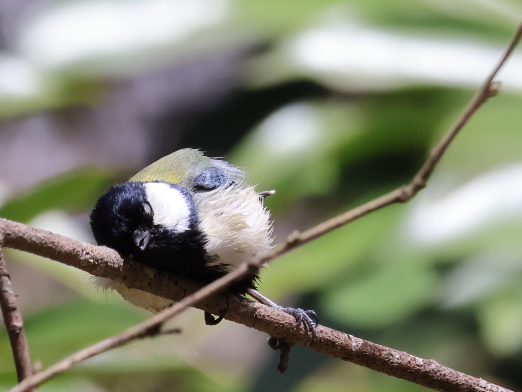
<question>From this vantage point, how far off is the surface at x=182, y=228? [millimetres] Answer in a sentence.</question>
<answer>It's about 261 millimetres away.</answer>
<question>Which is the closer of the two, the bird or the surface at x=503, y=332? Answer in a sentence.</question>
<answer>I'd say the bird.</answer>
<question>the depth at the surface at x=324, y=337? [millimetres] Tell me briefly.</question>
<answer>Roughly 226 millimetres from the viewpoint.</answer>
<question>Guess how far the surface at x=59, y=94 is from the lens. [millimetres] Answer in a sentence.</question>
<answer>I'd estimate 378 millimetres.</answer>
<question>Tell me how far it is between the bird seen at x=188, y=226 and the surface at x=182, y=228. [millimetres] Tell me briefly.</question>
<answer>About 2 millimetres, straight-line.</answer>
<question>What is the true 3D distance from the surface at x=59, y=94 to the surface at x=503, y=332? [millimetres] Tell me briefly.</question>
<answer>Estimated: 193 millimetres.</answer>
